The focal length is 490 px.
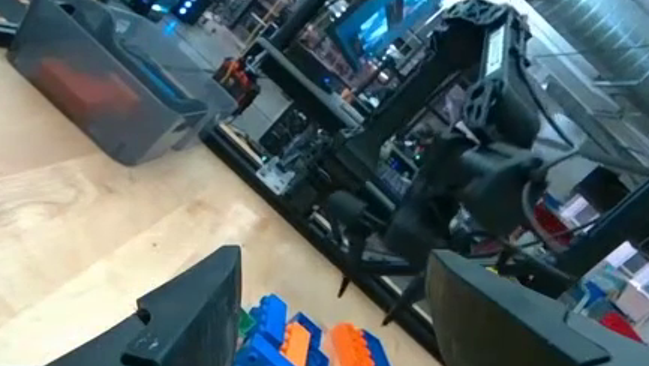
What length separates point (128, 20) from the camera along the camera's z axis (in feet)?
2.23

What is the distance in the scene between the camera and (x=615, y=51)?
466.0cm

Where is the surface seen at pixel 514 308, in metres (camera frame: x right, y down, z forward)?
(0.029, 0.019, 0.077)

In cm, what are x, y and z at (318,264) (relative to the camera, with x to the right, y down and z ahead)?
(-1.0, 12.1, 72.2)

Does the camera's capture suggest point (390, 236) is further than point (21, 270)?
Yes

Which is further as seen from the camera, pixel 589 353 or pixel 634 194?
pixel 634 194

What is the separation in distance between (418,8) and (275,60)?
559 millimetres

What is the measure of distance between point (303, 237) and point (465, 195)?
14.59 inches

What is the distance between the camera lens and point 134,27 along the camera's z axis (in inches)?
27.98

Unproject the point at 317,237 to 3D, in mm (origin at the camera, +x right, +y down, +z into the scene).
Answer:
(-13, 87, 771)

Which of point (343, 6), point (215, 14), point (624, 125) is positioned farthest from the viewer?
point (624, 125)

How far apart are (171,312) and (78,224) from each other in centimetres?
34.6

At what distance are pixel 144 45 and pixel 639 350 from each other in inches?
30.70

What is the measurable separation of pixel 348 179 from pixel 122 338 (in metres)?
0.69

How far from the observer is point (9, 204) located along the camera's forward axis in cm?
33.0

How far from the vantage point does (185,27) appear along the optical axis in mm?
4507

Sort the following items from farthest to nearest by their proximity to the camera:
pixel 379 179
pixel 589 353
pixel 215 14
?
pixel 215 14
pixel 379 179
pixel 589 353

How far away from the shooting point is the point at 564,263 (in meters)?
0.76

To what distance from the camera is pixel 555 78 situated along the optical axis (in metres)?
4.90

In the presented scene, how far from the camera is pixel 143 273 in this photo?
0.39 m

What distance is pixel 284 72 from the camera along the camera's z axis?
1316 mm

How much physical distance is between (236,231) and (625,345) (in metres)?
0.54
